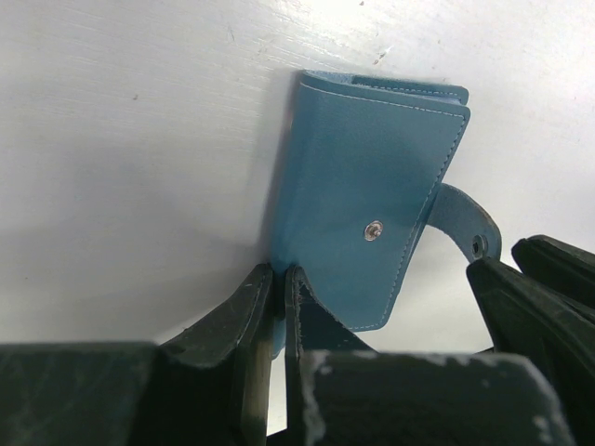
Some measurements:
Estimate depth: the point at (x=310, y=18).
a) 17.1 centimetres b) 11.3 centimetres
b

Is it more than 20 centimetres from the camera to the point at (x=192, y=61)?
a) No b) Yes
a

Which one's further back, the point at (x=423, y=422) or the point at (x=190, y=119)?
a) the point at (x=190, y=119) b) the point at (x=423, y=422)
a

